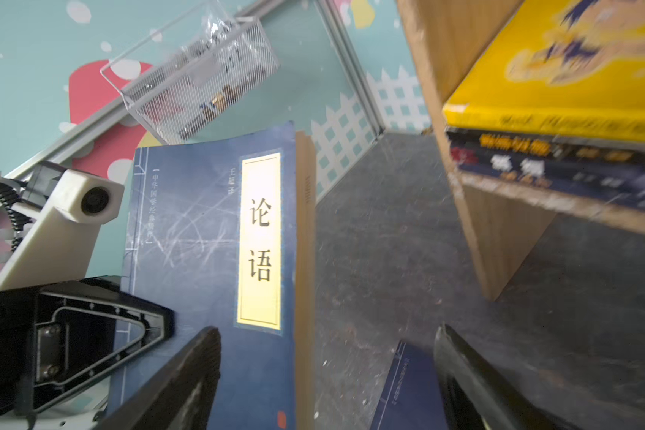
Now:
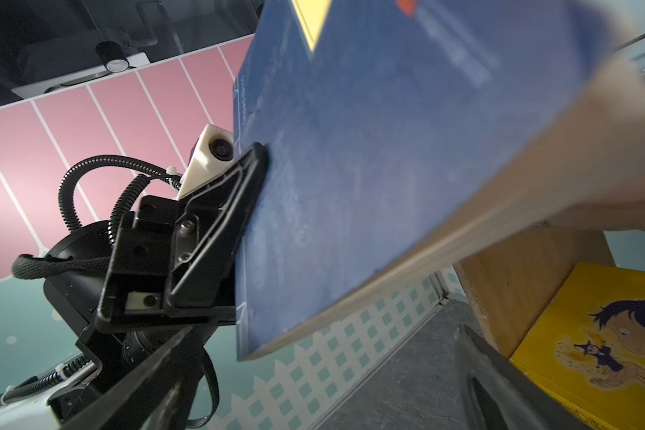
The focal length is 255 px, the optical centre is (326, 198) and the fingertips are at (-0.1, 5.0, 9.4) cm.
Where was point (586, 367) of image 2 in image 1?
[548, 70]
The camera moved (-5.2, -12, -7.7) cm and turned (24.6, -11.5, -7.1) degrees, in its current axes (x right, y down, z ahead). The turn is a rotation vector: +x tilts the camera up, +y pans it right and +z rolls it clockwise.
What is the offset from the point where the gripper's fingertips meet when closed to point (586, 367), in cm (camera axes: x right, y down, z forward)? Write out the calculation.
Same point in image 1: (548, 70)
Lens distortion: small, but non-square pixels can throw off triangulation
Depth ≈ 20.8 cm
Right of the camera ≈ 21.3 cm
Down from the camera ≈ 12.9 cm
Offset = (right, down, depth) - fingertips = (21.3, 12.9, 20.8) - (-0.1, 5.0, 9.4) = (21.4, 7.9, 11.4) cm
Is that point where the fingertips would close? no
